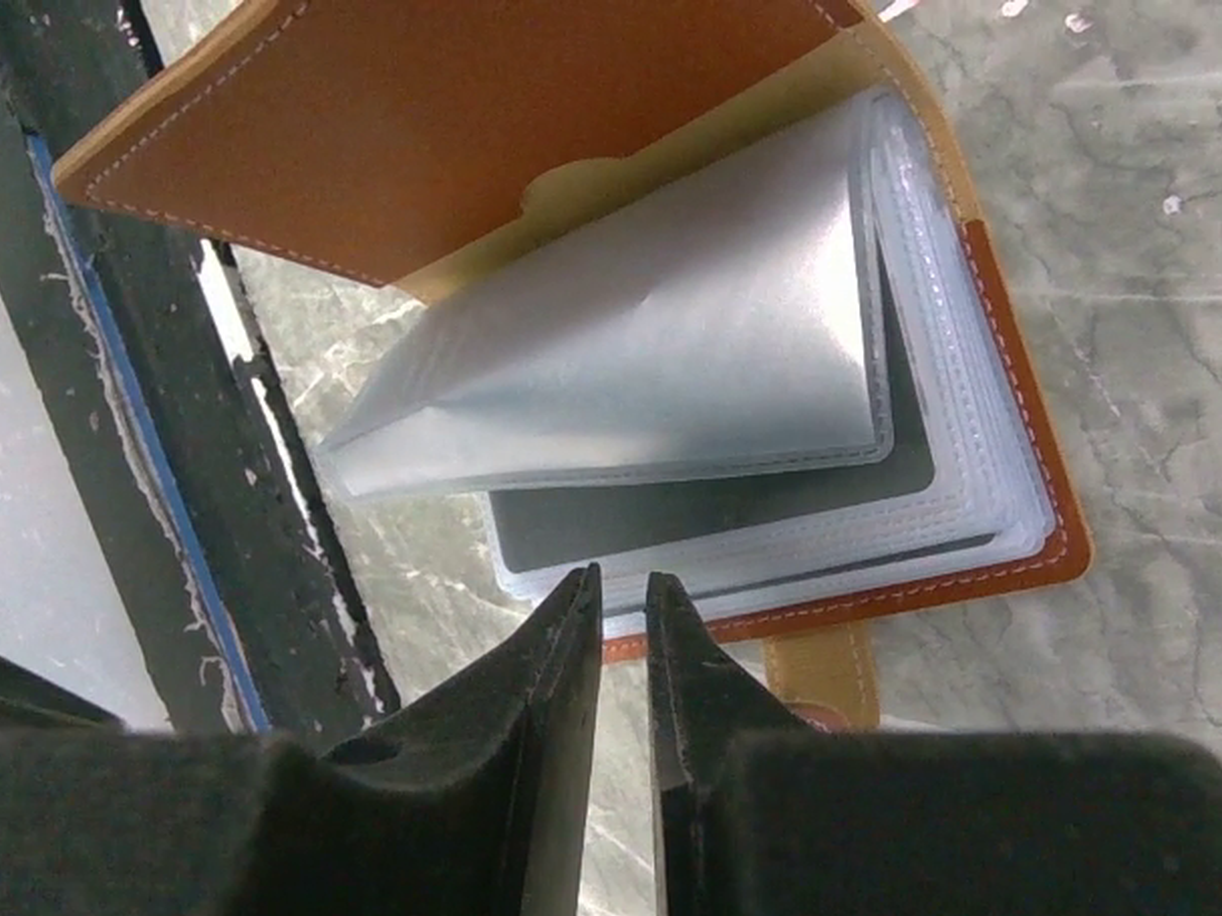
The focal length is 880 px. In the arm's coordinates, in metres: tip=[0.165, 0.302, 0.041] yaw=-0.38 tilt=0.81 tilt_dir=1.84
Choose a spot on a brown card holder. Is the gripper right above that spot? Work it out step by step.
Brown card holder: pixel (379, 139)
Going straight down, the gripper lands at: (708, 540)
Error right in the picture ≈ -0.021 m
Error up in the picture ≈ 0.070 m
Picture right, in the arm's axes = (cos(yaw), sin(yaw)) = (cos(-0.38), sin(-0.38)) = (0.929, -0.371)
Picture up, in the arm's axes = (-sin(yaw), cos(yaw)) = (0.371, 0.929)
Move = error right × picture right + error up × picture up = -0.021 × (0.929, -0.371) + 0.070 × (0.371, 0.929) = (0.006, 0.073) m
New position = tip + move = (0.165, 0.302) + (0.006, 0.073) = (0.171, 0.375) m
Length of the move = √(0.006² + 0.073²) = 0.073 m
Lined up (within 0.02 m)? 0.073 ≥ 0.02, so no
